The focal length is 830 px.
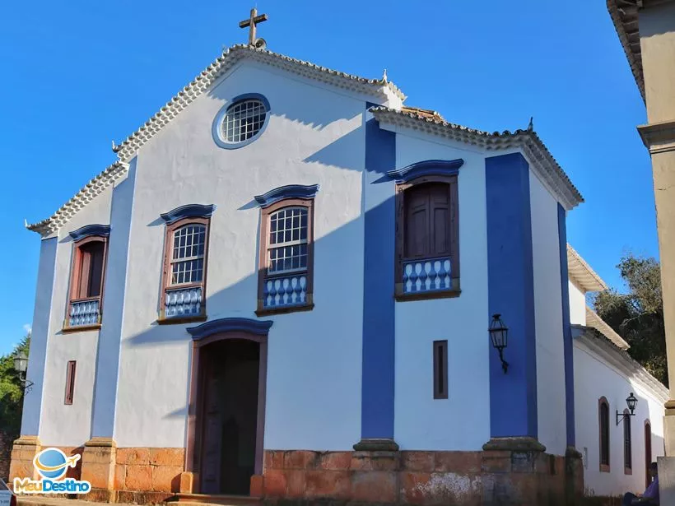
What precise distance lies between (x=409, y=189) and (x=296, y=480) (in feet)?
18.9

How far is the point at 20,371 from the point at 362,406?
9.82 m

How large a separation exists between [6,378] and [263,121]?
1624 centimetres

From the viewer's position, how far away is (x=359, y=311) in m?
15.4

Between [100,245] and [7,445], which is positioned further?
[7,445]

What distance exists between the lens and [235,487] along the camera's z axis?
19.0 metres

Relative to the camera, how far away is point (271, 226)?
1709cm

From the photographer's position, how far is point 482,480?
13.4 metres

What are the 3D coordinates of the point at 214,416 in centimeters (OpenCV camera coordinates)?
(-258, 343, 1742)

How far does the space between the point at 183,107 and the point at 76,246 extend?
4.39m

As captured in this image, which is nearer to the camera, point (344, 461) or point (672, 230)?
point (672, 230)

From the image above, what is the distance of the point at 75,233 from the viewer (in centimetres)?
2028

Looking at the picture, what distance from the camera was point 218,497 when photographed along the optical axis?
16.2 metres

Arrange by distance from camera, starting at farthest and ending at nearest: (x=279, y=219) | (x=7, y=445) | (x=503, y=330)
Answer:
(x=7, y=445)
(x=279, y=219)
(x=503, y=330)

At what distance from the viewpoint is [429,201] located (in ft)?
50.5

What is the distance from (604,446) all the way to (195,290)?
9643mm

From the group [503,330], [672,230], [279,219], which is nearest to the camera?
[672,230]

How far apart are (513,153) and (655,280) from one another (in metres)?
21.5

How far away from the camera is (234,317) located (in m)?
16.8

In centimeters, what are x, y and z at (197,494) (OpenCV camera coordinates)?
(-277, 480, 1650)

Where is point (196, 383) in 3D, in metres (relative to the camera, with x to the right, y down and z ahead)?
(-2.91, 2.69, 17.12)

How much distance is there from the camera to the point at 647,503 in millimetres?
10398

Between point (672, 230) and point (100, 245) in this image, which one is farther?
point (100, 245)
